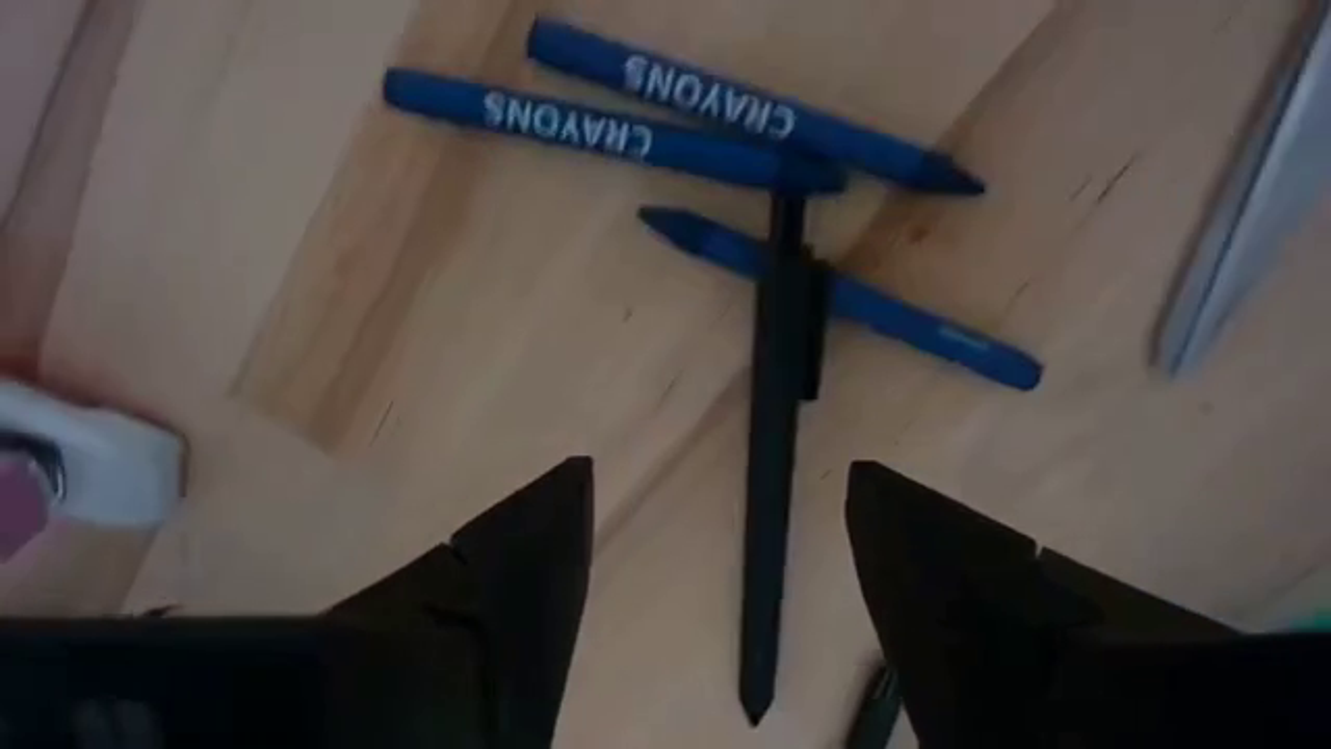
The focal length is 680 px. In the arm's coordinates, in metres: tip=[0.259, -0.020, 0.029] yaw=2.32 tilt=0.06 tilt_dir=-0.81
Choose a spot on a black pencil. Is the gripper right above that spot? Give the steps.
Black pencil: pixel (774, 440)
Going straight down, the gripper lands at: (727, 394)
Error right in the image ~ 0.011 m
Error up in the image ~ -0.007 m
Image right, in the arm's axes = (cos(yaw), sin(yaw)) = (cos(2.32), sin(2.32)) = (-0.681, 0.732)
Image up, in the arm's axes = (-sin(yaw), cos(yaw)) = (-0.732, -0.681)
Move = error right * image right + error up * image up = 0.011 * (-0.681, 0.732) + (-0.007) * (-0.732, -0.681) = (-0.002, 0.013) m
Target = tip + move = (0.259, -0.020) + (-0.002, 0.013) = (0.257, -0.007) m
Length of the move = sqrt((-0.002)**2 + 0.013**2) = 0.013 m
Lined up (within 0.02 m)? 0.013 < 0.02, so yes
